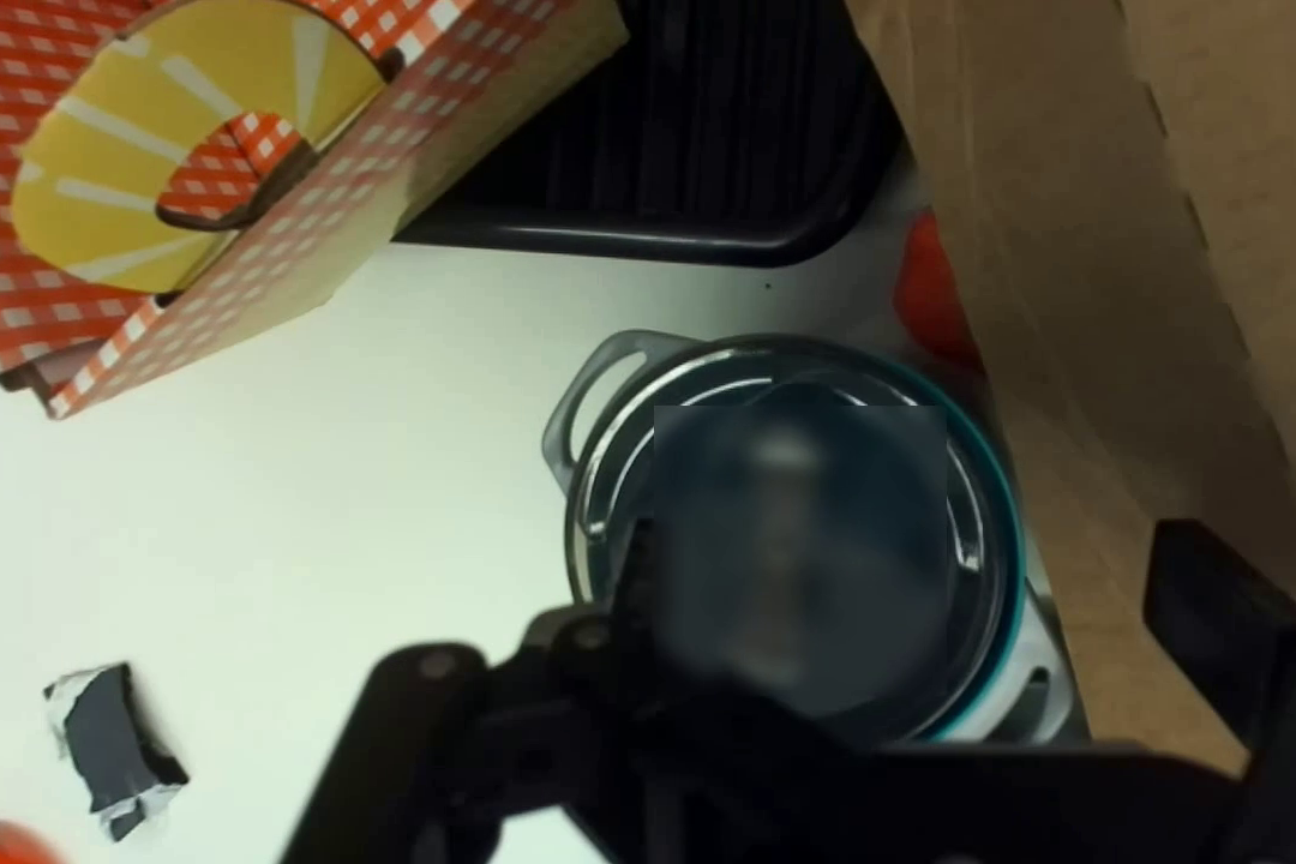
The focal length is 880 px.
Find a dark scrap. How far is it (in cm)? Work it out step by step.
Pixel: (115, 744)
Edge pixels: (74, 672), (151, 817)
Size in pixels = √((151 - 74)² + (817 - 672)²) = 164 px
Real size ≈ 7.4 cm
Depth = focal length × real size / size in pixels = 880 × 7.4 / 164 = 39.7 cm
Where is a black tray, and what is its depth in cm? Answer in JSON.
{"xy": [709, 133], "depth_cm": 28.2}
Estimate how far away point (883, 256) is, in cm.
27.7
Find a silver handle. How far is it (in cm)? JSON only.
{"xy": [575, 393], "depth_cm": 23.3}
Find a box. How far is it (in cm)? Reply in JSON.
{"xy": [1165, 360], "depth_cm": 17.0}
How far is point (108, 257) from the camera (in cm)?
18.4
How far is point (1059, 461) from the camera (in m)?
0.192
